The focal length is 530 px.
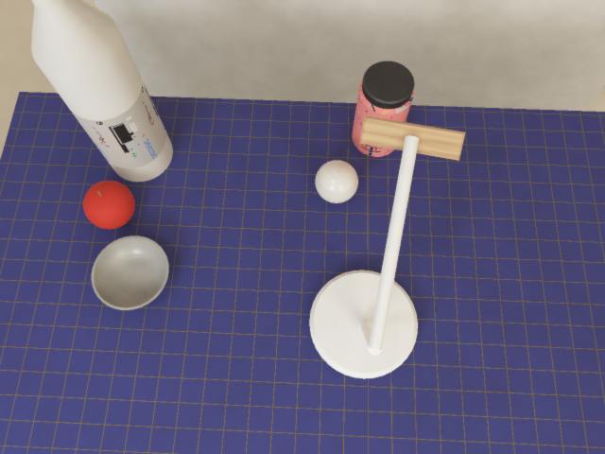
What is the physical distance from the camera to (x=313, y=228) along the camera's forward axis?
0.711m

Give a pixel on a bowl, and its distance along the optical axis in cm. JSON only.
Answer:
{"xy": [129, 272], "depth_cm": 68.5}

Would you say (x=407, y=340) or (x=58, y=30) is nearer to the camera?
(x=58, y=30)

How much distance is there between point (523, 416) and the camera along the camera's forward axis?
0.624 metres

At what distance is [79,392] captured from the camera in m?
0.636

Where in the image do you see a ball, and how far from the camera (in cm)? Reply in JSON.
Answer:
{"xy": [337, 182], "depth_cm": 67.6}

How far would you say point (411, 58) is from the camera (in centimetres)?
118.3

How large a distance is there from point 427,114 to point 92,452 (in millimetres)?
620

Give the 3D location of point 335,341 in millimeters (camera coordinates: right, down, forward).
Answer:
(39, 138, 639)

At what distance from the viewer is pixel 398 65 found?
64.4 cm

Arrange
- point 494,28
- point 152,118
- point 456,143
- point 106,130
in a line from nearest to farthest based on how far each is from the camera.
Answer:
point 456,143 < point 106,130 < point 152,118 < point 494,28

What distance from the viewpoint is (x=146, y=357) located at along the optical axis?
65.1 centimetres

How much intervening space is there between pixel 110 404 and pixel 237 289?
0.201m

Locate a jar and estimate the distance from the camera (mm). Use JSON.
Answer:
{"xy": [383, 99], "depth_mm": 627}

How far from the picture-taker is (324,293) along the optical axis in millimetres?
660

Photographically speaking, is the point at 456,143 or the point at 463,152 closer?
the point at 456,143

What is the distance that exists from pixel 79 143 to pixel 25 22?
1.244 meters

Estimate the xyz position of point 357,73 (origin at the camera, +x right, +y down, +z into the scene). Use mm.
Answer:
(129, -358, 1241)

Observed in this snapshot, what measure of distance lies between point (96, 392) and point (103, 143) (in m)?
0.299

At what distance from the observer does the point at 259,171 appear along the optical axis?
741mm
